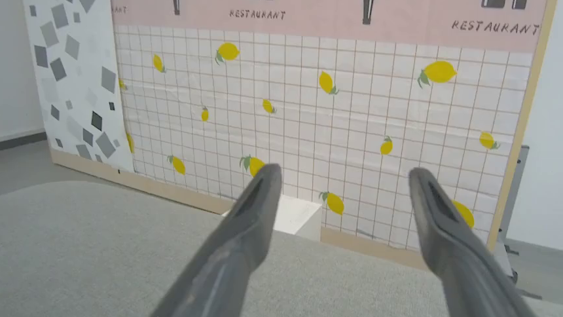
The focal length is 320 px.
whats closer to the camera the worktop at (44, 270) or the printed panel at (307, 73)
The worktop.
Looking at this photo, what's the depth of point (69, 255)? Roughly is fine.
39 cm.
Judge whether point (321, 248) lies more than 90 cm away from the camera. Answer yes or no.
No.
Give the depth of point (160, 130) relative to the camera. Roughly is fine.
118 cm.
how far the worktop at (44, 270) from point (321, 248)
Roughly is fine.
29 cm.
